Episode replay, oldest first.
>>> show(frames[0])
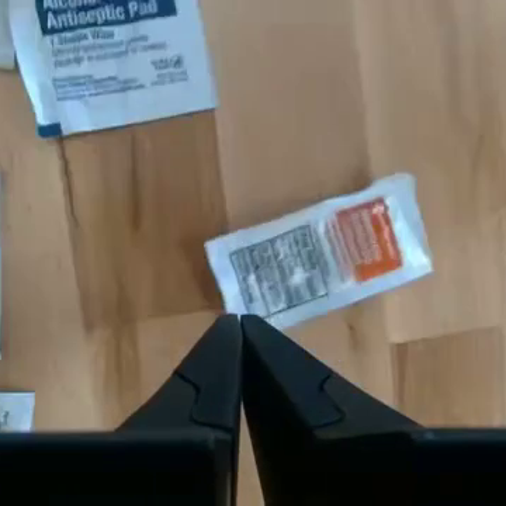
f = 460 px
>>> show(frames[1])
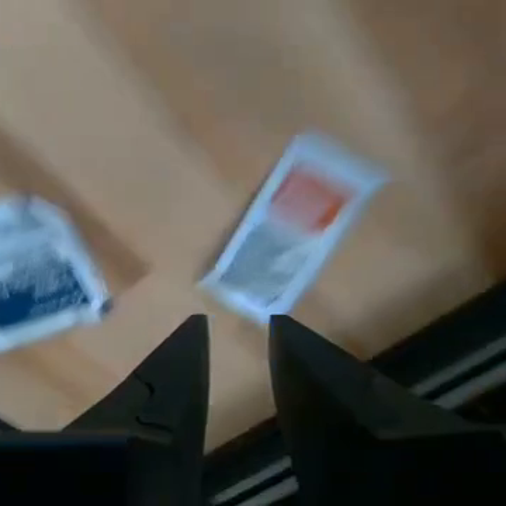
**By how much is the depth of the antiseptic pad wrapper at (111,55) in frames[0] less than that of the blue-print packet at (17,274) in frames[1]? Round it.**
4 cm.

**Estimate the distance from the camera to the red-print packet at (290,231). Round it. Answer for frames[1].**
Around 16 cm.

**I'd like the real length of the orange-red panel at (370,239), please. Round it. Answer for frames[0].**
Around 2 cm.

